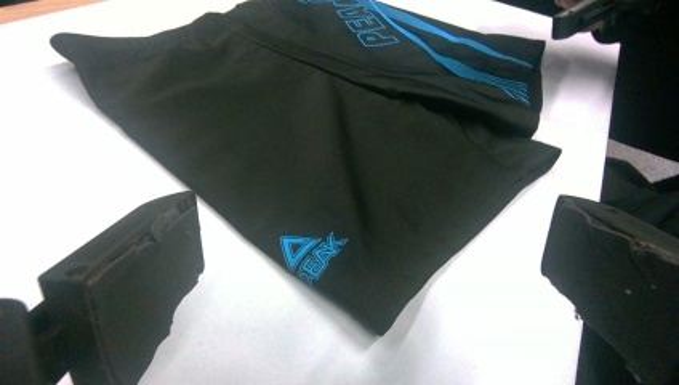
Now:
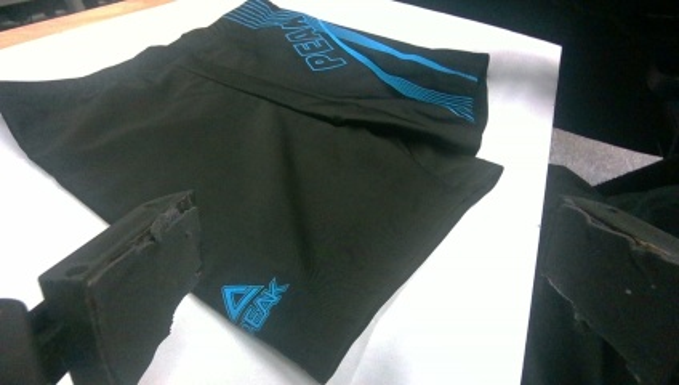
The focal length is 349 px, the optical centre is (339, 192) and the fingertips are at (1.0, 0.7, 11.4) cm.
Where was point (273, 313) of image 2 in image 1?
[331, 264]
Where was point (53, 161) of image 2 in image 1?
[118, 110]
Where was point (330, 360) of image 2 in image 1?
[388, 313]
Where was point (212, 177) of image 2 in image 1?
[268, 137]
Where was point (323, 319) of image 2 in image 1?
[381, 275]
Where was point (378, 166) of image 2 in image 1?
[432, 139]
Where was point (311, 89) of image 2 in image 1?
[364, 63]
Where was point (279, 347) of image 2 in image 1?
[337, 298]
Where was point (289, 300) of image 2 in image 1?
[347, 254]
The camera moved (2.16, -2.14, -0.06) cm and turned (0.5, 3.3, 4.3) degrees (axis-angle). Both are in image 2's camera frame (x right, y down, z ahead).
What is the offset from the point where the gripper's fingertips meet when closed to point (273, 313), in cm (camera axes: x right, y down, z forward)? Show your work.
Match in image 1: (331, 264)
Lens distortion: small
Corrected for the turn = (331, 264) rotated by (-0.5, -3.3, -4.3) degrees = (316, 269)
Parallax in y = 269 - 313 = -44 px
Pixels from centre = 269 - 192 = 77 px
Depth = (focal length × move down - pixels from centre × move ahead) / parallax = (349 × (-2.14) - 77 × (-0.06)) / (-44) = (-746.86 - (-4.62)) / (-44) = -742.24 / (-44) = 16.9 cm
Right of the camera = (x - centre x) × depth / focal length = (273 - 339) × 16.9 / 349 = -3.2 cm
Down from the camera = (y - centre y) × depth / focal length = (313 - 192) × 16.9 / 349 = 5.9 cm
Offset = (right, down, depth) - fingertips = (-3.2, 5.9, 16.9) - (1.0, 0.7, 11.4) = (-4.2, 5.2, 5.5) cm
Between the fingers? no
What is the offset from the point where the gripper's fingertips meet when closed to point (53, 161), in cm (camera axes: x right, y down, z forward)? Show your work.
Match in image 1: (118, 110)
Lens distortion: small
Corrected for the turn = (118, 110) rotated by (-0.5, -3.3, -4.3) degrees = (83, 128)
Parallax in y = 128 - 161 = -33 px
Pixels from centre = 128 - 192 = -64 px
Depth = (focal length × move down - pixels from centre × move ahead) / parallax = (349 × (-2.14) - (-64) × (-0.06)) / (-33) = (-746.86 - 3.84) / (-33) = -750.7 / (-33) = 22.7 cm
Right of the camera ≈ -18.8 cm
Down from the camera ≈ -2.1 cm
Offset = (right, down, depth) - fingertips = (-18.8, -2.1, 22.7) - (1.0, 0.7, 11.4) = (-19.8, -2.8, 11.3) cm
Between the fingers? no
